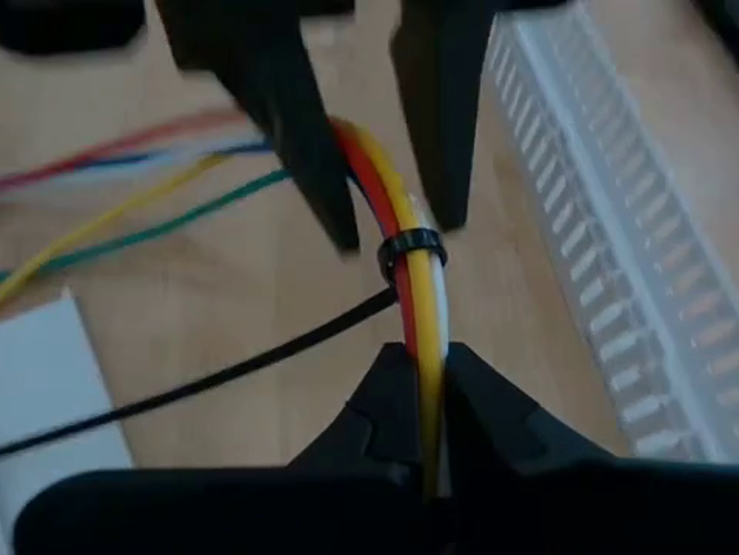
### What depth would a depth sensor at the camera report for the spot at <599, 346>, in cm? Round it.
The spot at <599, 346> sits about 24cm away.

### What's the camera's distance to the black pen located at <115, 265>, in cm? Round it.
I can't see the black pen here.

### Give the pixel coordinates of a ziptie.
<411, 242>

### Depth reading at the spot at <59, 162>, in cm? Round it.
It's roughly 27cm from the lens.

